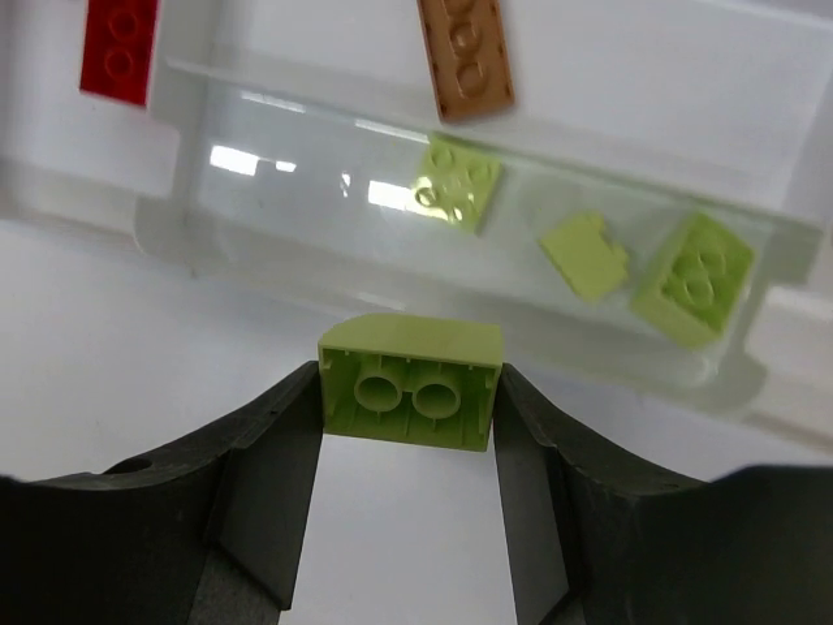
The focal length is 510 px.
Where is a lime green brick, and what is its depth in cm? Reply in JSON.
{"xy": [406, 378], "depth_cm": 13.4}
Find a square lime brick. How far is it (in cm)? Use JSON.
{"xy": [458, 176], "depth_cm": 22.0}
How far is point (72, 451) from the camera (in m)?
0.280
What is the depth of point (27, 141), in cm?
24.9
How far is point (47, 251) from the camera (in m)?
0.260
